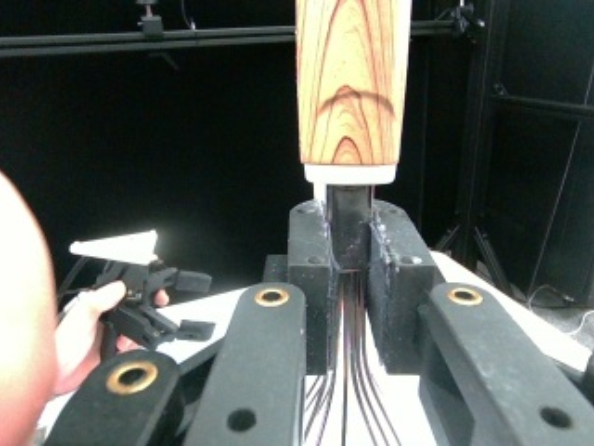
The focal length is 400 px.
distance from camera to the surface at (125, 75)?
42.0 inches.

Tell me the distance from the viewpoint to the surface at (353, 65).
3.2 inches.

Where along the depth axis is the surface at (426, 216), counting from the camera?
62.3 inches.

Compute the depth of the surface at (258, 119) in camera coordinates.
48.4 inches.

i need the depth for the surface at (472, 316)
2.6 inches.

